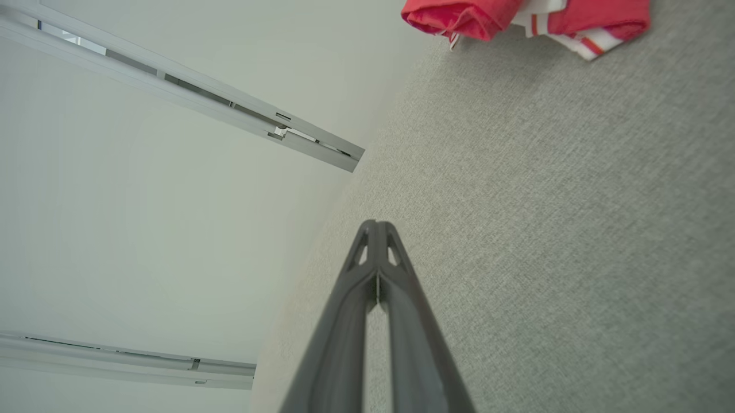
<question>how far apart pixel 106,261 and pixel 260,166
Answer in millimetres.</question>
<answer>Approx. 505 mm.</answer>
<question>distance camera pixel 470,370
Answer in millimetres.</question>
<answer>Approx. 157 mm.</answer>
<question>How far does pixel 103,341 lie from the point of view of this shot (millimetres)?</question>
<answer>Approx. 887 mm.</answer>
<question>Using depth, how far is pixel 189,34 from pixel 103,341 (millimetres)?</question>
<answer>Approx. 997 mm.</answer>
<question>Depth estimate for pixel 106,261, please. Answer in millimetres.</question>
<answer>Approx. 743 mm.</answer>
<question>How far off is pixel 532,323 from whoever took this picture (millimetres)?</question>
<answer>Approx. 136 mm.</answer>
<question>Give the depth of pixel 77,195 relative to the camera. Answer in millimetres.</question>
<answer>Approx. 644 mm.</answer>
